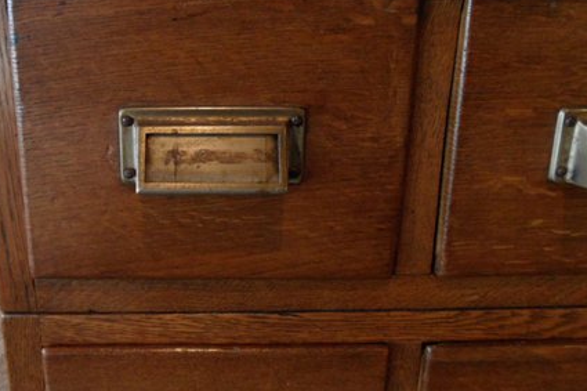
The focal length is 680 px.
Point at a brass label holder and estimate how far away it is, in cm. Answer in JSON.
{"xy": [212, 149], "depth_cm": 31.5}
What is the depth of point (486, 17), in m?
0.315
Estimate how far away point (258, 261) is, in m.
0.337
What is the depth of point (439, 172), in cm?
33.3
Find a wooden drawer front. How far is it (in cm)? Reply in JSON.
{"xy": [200, 73], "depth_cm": 31.2}
